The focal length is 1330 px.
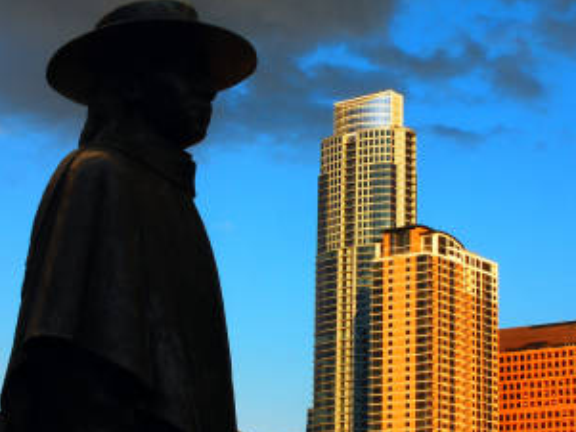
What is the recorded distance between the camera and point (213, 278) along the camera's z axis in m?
5.04

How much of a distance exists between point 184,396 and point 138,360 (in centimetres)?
20

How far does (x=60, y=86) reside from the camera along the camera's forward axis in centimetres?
532

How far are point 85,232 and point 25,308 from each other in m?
0.33

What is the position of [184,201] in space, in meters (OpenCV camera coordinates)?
(-0.39, -0.05, 5.08)

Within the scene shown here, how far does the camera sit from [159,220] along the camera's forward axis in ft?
15.8

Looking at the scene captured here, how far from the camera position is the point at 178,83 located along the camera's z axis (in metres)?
5.11

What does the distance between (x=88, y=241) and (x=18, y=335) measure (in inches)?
15.4

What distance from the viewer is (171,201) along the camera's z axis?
4.95 metres

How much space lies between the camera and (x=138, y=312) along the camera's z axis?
4.47 m

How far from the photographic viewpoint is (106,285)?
4.47 m

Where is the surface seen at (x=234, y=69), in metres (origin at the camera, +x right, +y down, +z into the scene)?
(-0.21, -0.57, 5.27)

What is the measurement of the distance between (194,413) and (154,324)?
338 mm

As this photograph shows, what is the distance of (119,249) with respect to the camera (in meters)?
4.57

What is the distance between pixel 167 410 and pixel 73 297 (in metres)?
0.48

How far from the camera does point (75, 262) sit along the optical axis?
4481 mm

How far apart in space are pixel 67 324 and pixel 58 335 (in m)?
0.06

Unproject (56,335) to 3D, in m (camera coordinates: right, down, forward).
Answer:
(-0.74, 0.38, 4.29)
